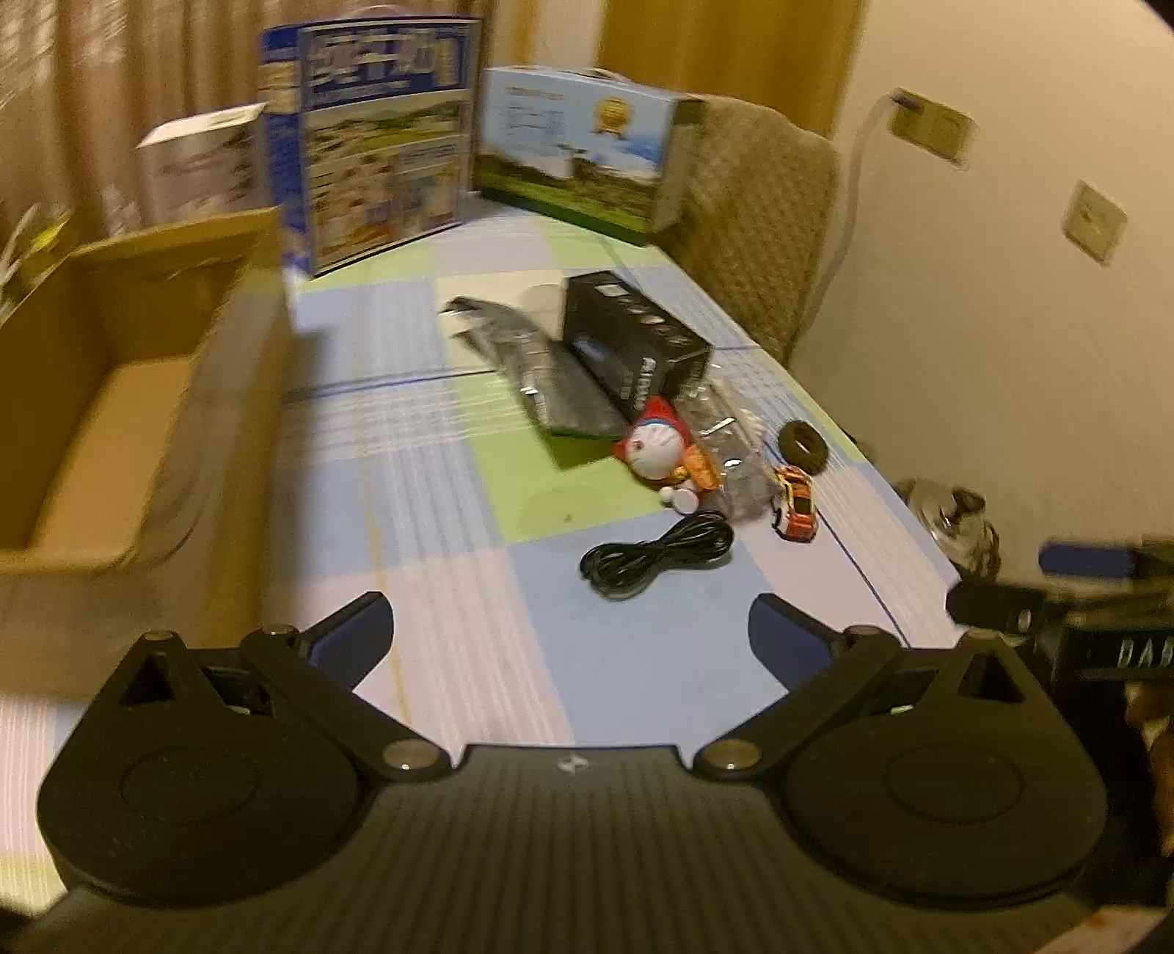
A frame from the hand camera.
### To set a sponge in the same half of the image as the toy car, should the robot put it in the left or right half?
[A] left
[B] right
B

### To tow the toy car closer to the centre of the photo, which side of it should the rope be tied to, right or left?
[A] right
[B] left
B

